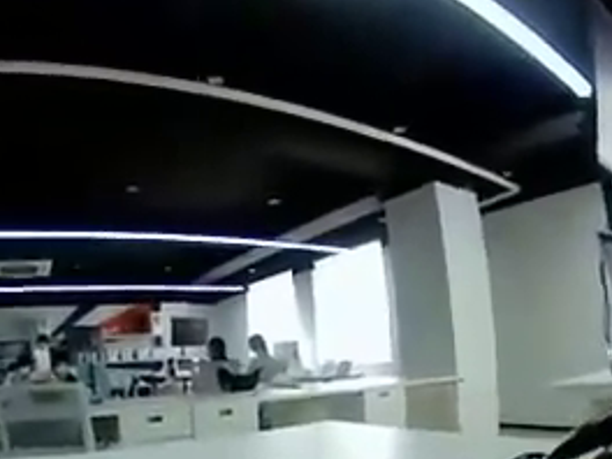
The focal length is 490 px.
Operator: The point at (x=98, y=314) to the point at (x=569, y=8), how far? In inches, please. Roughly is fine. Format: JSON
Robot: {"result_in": 233}
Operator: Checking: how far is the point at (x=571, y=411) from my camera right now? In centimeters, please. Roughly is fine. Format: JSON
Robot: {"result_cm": 422}
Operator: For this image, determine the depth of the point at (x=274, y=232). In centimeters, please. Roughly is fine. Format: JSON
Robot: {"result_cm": 613}
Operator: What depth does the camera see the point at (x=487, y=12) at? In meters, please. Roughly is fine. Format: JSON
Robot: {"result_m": 2.24}
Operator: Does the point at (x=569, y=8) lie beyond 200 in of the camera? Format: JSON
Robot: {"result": false}
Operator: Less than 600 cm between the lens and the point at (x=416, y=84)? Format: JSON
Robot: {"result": true}
